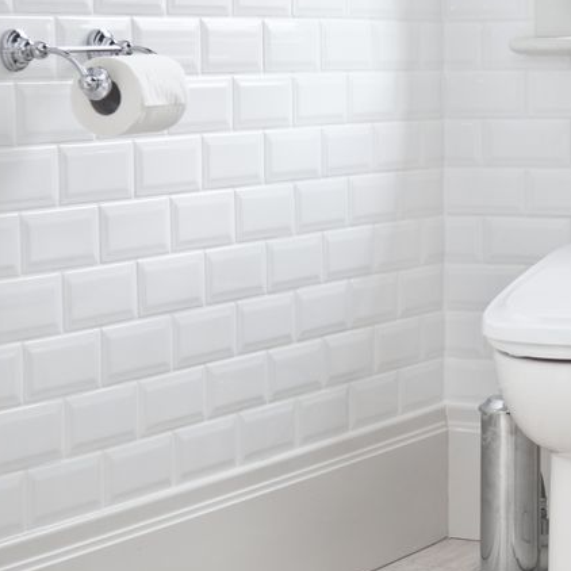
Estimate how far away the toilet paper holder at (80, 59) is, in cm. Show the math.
Endpoints: (0, 44), (154, 53)
Real span ≈ 20.4 cm
Apparent span = √((154 − 0)² + (53 − 44)²) = 154 px
Focal length ≈ 1780 px
Depth = focal length × real span ÷ apparent span = 1780 × 20.4 ÷ 154 = 235.8 cm
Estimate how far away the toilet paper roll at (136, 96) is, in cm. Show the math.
Endpoints: (71, 96), (188, 96)
Real span ≈ 15.3 cm
Apparent span = 188 − 71 = 117 px
Depth = focal length × real span ÷ apparent span = 1780 × 15.3 ÷ 117 = 232.8 cm
